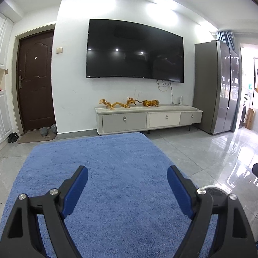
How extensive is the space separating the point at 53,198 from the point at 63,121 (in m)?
1.732

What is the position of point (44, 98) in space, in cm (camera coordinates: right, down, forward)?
(-156.4, -58.9, 182.7)

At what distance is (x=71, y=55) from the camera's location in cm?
126.9

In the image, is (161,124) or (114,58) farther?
(161,124)

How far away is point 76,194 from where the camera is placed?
0.080 metres

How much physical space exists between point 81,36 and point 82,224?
6.114ft

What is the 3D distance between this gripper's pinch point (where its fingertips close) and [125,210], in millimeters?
187

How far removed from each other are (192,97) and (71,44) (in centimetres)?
230.9

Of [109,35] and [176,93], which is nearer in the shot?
[109,35]

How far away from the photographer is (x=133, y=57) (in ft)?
4.896

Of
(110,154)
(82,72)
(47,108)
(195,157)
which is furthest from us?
(47,108)

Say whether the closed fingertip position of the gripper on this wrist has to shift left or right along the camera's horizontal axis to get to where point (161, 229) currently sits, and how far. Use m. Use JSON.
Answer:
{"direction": "right", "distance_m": 0.071}

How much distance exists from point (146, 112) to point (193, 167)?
901 mm

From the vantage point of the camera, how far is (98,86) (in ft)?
5.057

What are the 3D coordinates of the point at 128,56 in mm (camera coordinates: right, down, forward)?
(-7, -999, 1456)

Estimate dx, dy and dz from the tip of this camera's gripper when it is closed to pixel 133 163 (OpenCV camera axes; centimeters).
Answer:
(1.9, 8.0, 28.5)

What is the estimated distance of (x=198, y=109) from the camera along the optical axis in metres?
2.087

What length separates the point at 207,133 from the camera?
193.1 cm

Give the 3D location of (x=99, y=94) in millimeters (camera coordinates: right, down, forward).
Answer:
(-402, -473, 1581)

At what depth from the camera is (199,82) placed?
77.07 inches

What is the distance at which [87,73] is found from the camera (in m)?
1.368

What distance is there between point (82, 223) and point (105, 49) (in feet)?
5.553

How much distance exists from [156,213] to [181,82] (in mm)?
2095

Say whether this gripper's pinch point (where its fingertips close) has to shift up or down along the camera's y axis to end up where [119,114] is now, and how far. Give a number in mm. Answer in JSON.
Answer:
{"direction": "up", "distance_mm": 211}

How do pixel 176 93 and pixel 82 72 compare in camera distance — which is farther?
pixel 176 93

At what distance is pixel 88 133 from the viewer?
5.611ft

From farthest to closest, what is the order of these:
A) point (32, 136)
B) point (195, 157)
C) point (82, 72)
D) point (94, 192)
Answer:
point (32, 136)
point (82, 72)
point (195, 157)
point (94, 192)
